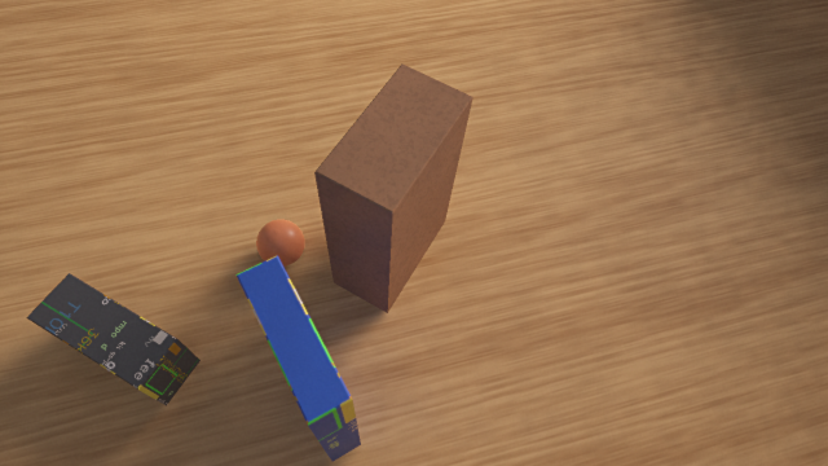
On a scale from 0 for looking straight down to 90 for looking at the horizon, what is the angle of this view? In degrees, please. 28 deg
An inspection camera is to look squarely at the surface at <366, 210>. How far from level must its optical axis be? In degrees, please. 0 deg
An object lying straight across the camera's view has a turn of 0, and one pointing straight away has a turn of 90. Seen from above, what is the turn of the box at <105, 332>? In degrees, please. 29 deg
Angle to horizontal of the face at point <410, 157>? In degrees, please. 0 deg
